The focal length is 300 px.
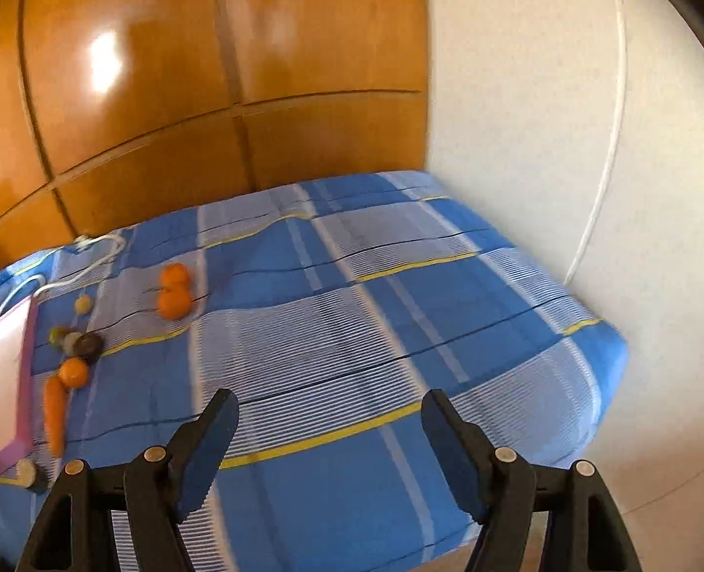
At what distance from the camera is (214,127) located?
1.453ft

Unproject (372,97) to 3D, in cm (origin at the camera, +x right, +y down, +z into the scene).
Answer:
(4.8, -37.1, 51.3)

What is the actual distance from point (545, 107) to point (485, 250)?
244 mm

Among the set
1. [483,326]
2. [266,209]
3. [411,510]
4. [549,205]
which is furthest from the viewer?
[266,209]

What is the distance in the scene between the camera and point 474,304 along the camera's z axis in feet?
0.980

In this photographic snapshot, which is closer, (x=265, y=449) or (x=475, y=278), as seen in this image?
(x=265, y=449)

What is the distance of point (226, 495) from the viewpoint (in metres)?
0.157

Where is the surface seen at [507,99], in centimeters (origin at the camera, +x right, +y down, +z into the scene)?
(25.4, -30.2, 37.1)

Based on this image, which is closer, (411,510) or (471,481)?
(471,481)

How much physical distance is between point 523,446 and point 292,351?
0.212 metres

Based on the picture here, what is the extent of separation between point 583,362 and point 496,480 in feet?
0.867

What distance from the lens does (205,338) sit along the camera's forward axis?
0.838 feet

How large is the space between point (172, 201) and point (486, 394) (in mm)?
581

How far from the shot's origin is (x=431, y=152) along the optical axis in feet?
2.029

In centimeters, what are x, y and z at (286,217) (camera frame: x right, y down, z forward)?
(-9.2, -9.8, 41.7)

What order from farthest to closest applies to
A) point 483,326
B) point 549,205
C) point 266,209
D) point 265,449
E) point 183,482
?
point 266,209, point 549,205, point 483,326, point 265,449, point 183,482

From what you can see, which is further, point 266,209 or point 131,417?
point 266,209

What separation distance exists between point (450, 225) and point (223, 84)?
439 millimetres

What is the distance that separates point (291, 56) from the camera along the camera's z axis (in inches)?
16.09

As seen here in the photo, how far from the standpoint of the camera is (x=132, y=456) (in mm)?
164

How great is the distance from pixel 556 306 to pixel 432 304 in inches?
6.13

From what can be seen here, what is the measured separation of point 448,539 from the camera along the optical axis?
14.3 centimetres

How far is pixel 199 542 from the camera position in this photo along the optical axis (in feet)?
0.415
